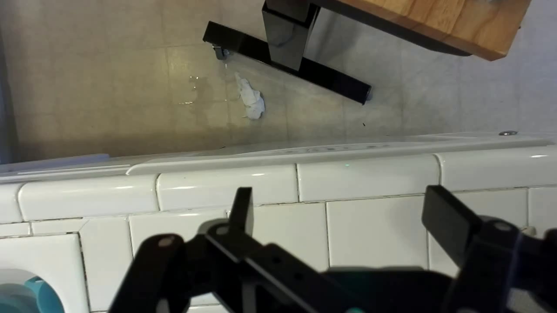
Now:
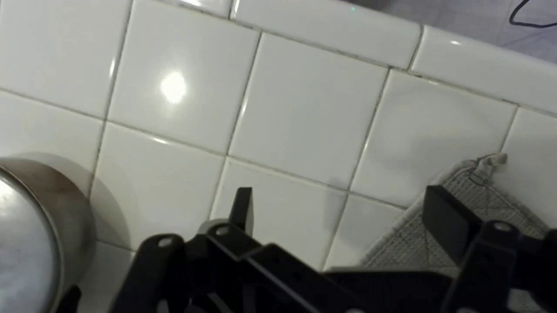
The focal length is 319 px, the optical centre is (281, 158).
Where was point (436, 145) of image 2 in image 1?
hidden
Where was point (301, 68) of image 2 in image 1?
[362, 215]
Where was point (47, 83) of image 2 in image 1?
hidden
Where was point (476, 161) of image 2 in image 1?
hidden
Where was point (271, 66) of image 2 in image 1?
[340, 221]
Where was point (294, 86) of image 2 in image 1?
[362, 229]
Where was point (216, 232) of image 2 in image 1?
on the gripper
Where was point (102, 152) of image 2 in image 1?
out of view
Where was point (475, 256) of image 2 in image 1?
on the gripper
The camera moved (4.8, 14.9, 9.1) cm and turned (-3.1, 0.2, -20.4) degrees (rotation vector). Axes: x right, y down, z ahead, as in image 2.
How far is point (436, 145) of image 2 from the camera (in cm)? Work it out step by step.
Match in image 1: hidden, so can't triangulate
Estimated depth ≈ 27.0 cm
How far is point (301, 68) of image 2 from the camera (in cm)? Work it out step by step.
Match in image 1: (362, 215)
Lens distortion: small
Without the rotation = (362, 215) rotated by (3.1, -0.2, 20.4) degrees = (338, 222)
Disparity in y = 222 − 68 = 154 px
Pixels from centre = 222 − 158 = 64 px
Depth = (focal length × move down − pixels from centre × move ahead) ÷ disparity = (319 × 14.9 − 64 × 9.1) ÷ 154 = (4753.1 − 582.4) ÷ 154 = 4170.7 ÷ 154 = 27.1 cm
